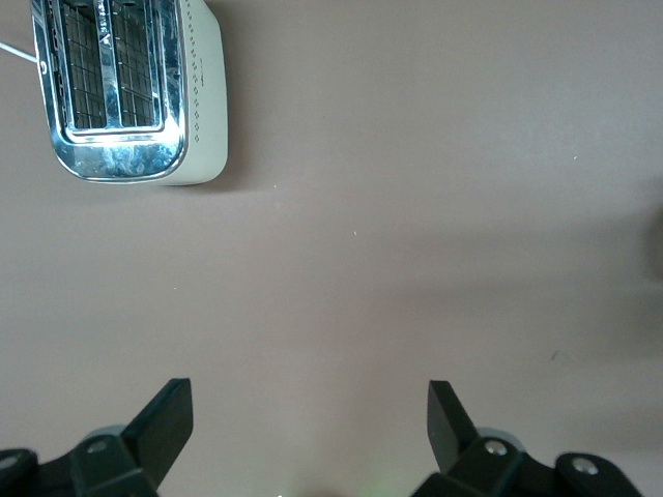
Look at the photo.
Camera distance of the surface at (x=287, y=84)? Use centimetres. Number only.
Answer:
58.2
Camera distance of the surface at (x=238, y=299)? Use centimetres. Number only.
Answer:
63.2
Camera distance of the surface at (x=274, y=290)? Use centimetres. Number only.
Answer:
62.9
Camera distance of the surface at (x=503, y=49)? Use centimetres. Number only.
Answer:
56.7
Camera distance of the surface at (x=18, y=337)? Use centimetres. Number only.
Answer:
65.1
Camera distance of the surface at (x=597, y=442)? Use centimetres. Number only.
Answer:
65.4
